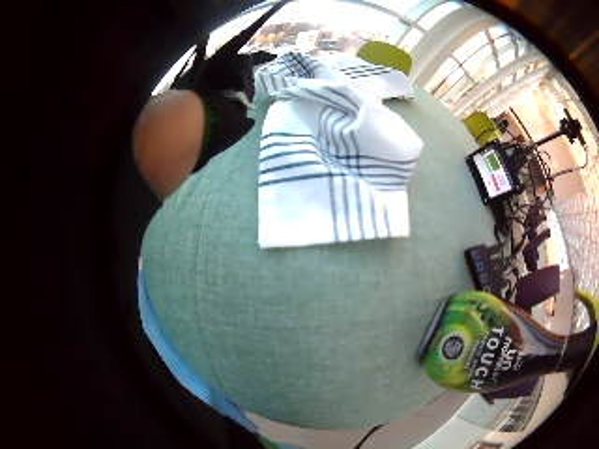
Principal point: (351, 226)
### Along the viewing direction, how far away is the surface at <437, 210>, in centimeters?
19.5 centimetres.

### Is distance camera to the surface at <251, 335> smaller than 6 centimetres?
No.

### The surface at <365, 266> — depth, in centimeters?
15.0 centimetres.

### Depth reading at the surface at <259, 345>, in centimeters?
9.3 centimetres.

### Please determine whether the surface at <291, 335> is closer to the camera than the surface at <392, 328>.
Yes.

### Camera distance of the surface at <371, 289>, in centimeters?
14.5 centimetres.

### Please compute the straight-line distance between the surface at <251, 335> and the surface at <291, 335>. I need it in centimeters.
3.8 centimetres.

